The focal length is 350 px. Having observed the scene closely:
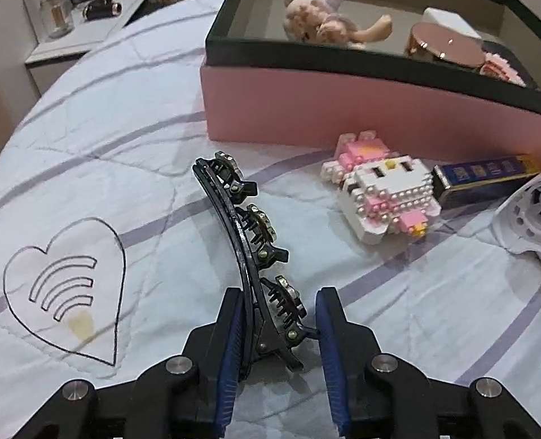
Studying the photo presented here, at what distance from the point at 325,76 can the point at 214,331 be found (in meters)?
0.115

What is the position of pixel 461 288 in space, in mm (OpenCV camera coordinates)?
(85, 31, 136)

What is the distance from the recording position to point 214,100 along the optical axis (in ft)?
0.522

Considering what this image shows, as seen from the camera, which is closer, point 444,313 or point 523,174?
point 444,313

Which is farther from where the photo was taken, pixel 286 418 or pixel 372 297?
pixel 372 297

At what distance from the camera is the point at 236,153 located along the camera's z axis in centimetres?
17.2

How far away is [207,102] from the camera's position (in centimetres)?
16.1

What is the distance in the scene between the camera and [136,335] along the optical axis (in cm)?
12.0

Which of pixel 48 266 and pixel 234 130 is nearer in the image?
pixel 48 266

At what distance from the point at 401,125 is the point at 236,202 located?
9.2cm

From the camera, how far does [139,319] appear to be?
0.405 feet

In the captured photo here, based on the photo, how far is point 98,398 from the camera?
7.0 centimetres

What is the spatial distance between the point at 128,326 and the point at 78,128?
0.417ft

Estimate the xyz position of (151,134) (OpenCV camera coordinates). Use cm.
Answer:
(-6.5, -4.6, 17.8)

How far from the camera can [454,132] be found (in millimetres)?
161

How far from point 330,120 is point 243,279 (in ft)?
0.297

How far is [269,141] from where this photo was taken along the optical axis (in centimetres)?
17.8

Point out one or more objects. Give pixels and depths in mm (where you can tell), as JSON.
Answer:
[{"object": "bed", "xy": [399, 345], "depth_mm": 123}, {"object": "glossy black plastic hair clip", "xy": [248, 233]}, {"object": "pink box", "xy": [369, 120], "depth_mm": 162}, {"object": "matt quilted cloth bedspread", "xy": [426, 345], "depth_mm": 123}]
